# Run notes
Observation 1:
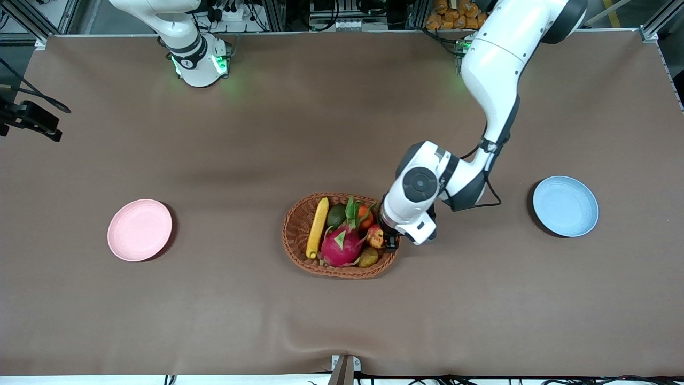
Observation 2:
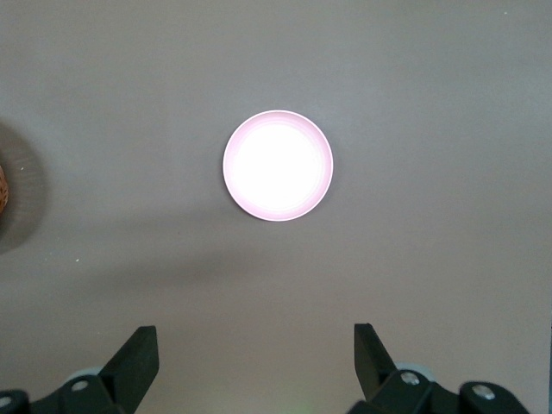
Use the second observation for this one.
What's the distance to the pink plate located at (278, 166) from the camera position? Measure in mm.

About 606mm

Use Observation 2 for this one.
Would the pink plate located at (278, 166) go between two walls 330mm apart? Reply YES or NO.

YES

